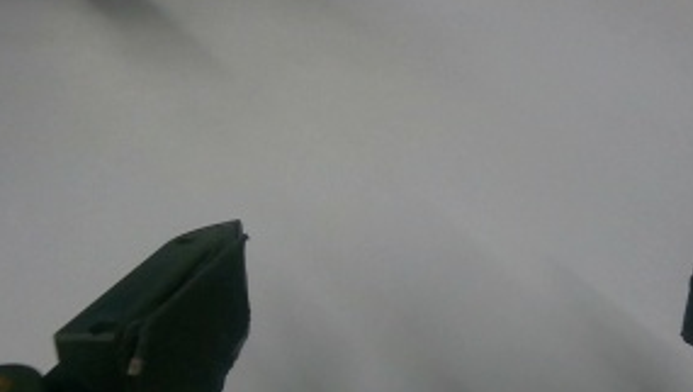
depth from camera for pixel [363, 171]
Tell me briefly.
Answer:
Relative to the camera, pixel [363, 171] sits at a depth of 19.2 centimetres.
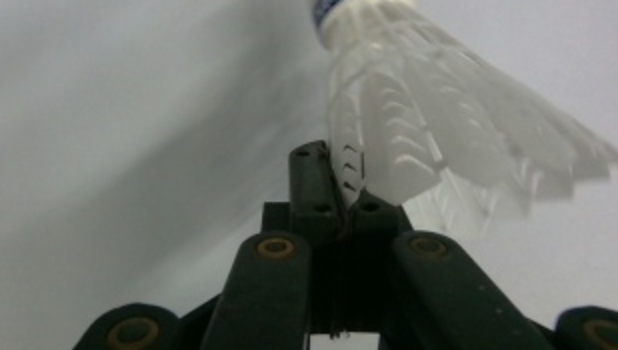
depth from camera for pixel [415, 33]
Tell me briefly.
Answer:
Relative to the camera, pixel [415, 33] sits at a depth of 9.6 centimetres.
